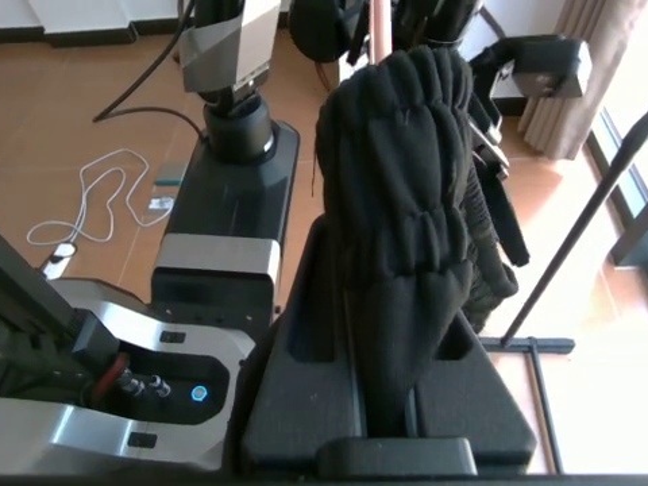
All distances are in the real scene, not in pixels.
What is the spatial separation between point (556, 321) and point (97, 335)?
129.7 centimetres

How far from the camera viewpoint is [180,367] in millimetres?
463

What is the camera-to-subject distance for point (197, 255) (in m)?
0.524

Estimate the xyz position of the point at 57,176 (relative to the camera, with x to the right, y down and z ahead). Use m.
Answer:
(-1.158, -0.290, 1.889)

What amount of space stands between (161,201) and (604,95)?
1704 mm

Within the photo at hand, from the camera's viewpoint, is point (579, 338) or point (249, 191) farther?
point (579, 338)

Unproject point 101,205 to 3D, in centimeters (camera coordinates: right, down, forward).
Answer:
(-89.7, -15.0, 176.2)

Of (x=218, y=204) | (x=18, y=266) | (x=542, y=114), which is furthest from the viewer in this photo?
(x=542, y=114)

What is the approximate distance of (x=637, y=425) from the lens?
43.38 inches

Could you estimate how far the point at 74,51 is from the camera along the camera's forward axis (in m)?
2.495

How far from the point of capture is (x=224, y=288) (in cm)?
51.4

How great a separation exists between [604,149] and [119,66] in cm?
237.6

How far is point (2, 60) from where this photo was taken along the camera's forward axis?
2.526 metres

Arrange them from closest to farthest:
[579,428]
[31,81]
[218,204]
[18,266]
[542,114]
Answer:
[18,266]
[218,204]
[579,428]
[542,114]
[31,81]

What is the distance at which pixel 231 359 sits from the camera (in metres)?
0.459

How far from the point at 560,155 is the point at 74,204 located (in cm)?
198.4

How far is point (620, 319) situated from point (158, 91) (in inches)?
85.72

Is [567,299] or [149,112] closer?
[567,299]

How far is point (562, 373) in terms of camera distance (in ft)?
3.947

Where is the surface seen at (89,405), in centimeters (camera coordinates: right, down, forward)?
(-21.6, 15.0, 40.0)

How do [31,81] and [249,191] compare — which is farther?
[31,81]

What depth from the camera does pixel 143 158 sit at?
190.9cm

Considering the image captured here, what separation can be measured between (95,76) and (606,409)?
266.1cm
